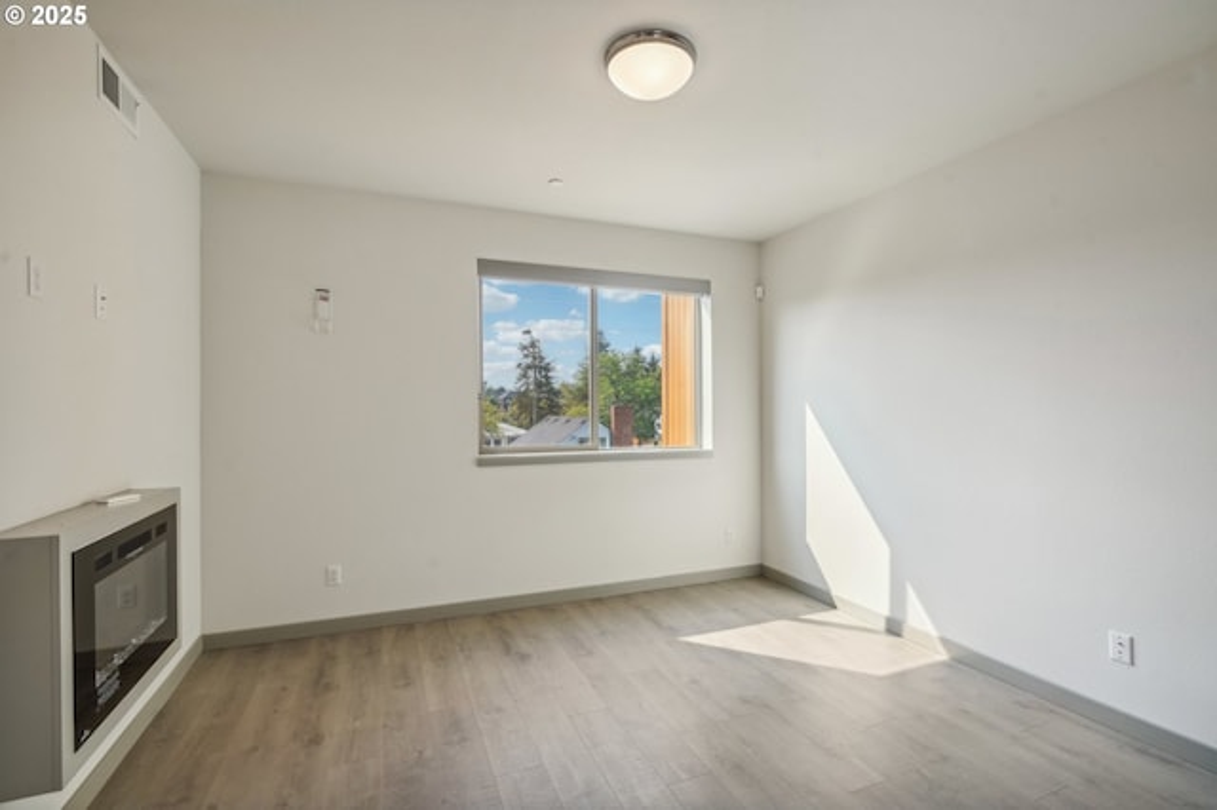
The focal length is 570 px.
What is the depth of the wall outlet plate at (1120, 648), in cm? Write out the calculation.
Edge pixels: (1121, 632), (1121, 665)
True size ≈ 13.7 cm
Size in the image = 665 - 632 = 33 px
Depth = focal length · true size / size in the image = 570 · 13.7 / 33 = 236.6 cm
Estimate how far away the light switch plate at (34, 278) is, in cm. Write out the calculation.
Edge pixels: (33, 256), (34, 297)
True size ≈ 12.1 cm
Size in the image = √((34 - 33)² + (297 - 256)²) = 41 px
Depth = focal length · true size / size in the image = 570 · 12.1 / 41 = 168.2 cm
